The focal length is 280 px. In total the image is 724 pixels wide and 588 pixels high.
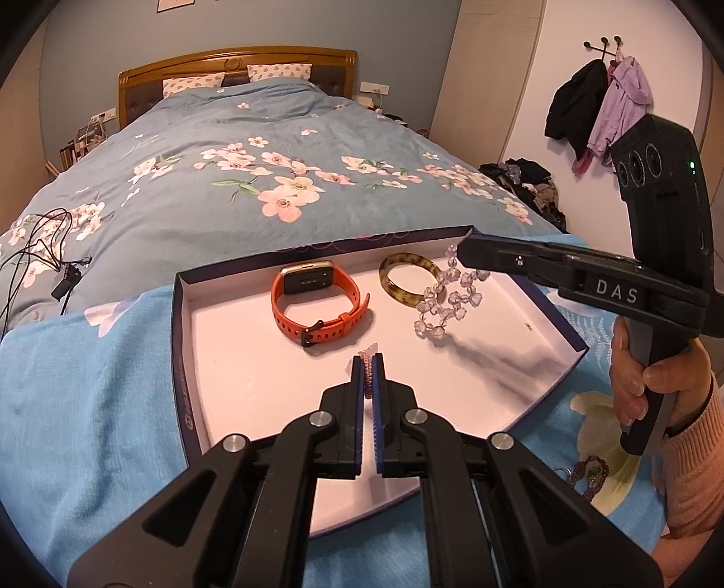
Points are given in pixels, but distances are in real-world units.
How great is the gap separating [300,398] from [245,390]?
3.5 cm

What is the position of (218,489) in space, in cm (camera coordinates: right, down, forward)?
(-3.6, 4.8, 4.8)

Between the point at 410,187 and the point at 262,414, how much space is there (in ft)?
1.969

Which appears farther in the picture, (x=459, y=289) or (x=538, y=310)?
(x=538, y=310)

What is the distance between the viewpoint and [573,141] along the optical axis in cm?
101.3

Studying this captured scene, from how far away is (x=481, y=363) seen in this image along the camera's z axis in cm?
19.9

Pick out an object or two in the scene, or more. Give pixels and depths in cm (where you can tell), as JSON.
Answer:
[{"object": "tortoiseshell bangle", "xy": [407, 277]}, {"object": "clear bead bracelet", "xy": [445, 301]}, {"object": "orange-strapped watch", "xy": [316, 303], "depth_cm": 21.4}, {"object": "thin pink cord bracelet", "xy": [369, 378]}, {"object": "light blue blanket", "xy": [90, 385]}]

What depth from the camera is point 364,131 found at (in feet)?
3.326

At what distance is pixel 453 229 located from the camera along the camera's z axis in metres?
0.286

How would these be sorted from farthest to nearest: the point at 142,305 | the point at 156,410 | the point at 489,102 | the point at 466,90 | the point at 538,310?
the point at 466,90 > the point at 489,102 > the point at 538,310 > the point at 142,305 > the point at 156,410

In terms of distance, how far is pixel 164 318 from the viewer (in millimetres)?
173

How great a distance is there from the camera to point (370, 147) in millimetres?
870

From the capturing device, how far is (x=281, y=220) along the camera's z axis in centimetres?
39.2

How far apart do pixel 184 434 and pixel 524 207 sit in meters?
0.898

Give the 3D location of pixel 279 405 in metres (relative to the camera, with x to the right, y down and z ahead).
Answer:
(-0.052, 0.069, 0.153)

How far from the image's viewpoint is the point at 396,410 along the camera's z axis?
3.35 inches

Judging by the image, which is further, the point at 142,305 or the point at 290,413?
the point at 142,305

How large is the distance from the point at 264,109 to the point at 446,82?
172.4cm
